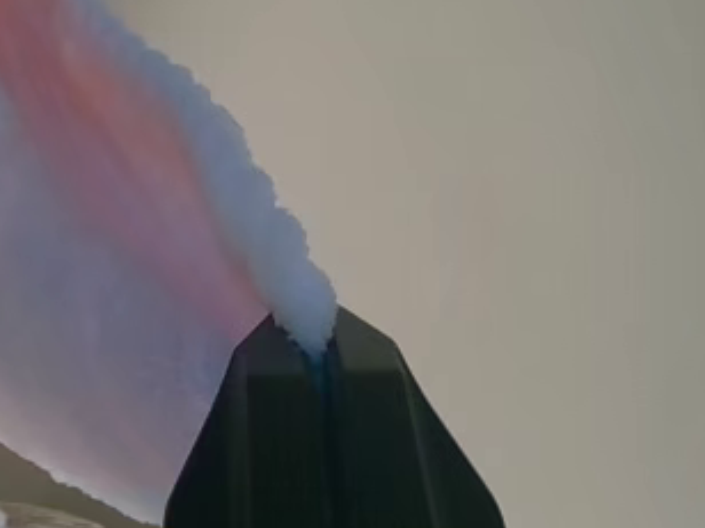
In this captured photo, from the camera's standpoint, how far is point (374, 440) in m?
0.097

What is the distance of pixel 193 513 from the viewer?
87mm

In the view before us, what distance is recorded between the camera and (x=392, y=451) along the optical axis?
0.096 meters

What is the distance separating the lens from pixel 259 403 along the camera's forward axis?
0.100 meters
